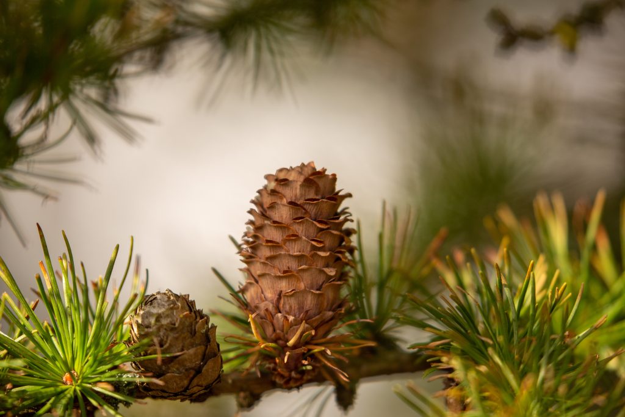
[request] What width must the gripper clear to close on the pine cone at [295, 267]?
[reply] Around 1.8 cm.
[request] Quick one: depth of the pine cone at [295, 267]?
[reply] Around 14.4 cm.
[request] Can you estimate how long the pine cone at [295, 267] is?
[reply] Around 3.9 cm.
